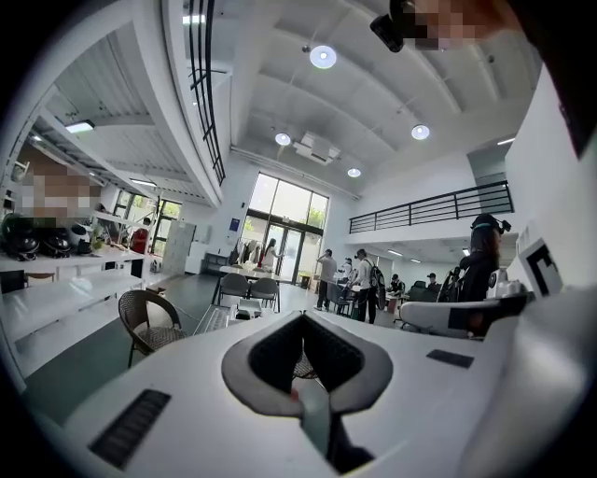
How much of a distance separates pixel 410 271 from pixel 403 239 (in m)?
3.70

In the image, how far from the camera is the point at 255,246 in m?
4.84

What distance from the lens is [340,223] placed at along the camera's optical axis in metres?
6.38

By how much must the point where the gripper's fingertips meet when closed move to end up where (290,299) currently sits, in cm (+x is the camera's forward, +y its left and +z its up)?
(373.1, 32.0, -159.7)

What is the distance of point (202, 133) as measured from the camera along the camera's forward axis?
7.268ft

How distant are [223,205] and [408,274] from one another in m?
9.17

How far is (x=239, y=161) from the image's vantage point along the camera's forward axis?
500.3 cm

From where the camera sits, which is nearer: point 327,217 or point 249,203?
point 249,203

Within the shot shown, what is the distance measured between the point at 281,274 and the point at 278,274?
4.99 inches

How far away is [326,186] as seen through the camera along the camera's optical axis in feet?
19.83

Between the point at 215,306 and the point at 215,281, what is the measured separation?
3.34 metres

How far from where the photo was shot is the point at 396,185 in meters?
4.58

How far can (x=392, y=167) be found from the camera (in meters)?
4.78

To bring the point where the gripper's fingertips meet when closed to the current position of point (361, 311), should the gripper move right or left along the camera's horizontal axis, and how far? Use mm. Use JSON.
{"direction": "right", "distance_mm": 1237}

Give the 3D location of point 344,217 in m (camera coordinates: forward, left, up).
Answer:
(6.476, -2.038, 1.144)

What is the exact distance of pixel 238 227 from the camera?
15.944ft

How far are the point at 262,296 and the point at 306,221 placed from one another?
439.1cm

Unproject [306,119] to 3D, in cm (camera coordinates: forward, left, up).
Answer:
(399.8, -16.8, 423.6)

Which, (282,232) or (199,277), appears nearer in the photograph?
(199,277)

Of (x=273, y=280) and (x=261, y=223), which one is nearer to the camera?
(x=273, y=280)

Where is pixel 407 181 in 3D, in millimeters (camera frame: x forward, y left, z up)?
(4193, -3813, 2159)

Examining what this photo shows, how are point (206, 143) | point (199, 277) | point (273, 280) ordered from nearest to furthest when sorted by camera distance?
point (273, 280) < point (206, 143) < point (199, 277)

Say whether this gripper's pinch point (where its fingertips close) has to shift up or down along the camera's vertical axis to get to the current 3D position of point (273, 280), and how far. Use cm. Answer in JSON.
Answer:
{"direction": "down", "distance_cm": 57.2}

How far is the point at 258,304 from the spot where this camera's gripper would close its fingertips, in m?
1.05

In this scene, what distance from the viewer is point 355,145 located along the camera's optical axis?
15.362ft

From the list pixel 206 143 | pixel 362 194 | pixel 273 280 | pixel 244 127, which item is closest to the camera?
pixel 273 280

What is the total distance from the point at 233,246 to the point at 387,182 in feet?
21.04
